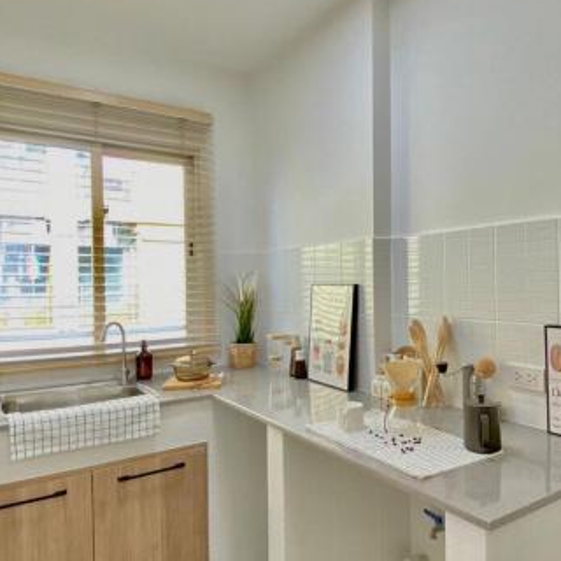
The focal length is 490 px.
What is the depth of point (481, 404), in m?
1.214
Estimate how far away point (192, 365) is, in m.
2.033
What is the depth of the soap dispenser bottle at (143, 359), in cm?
218.0
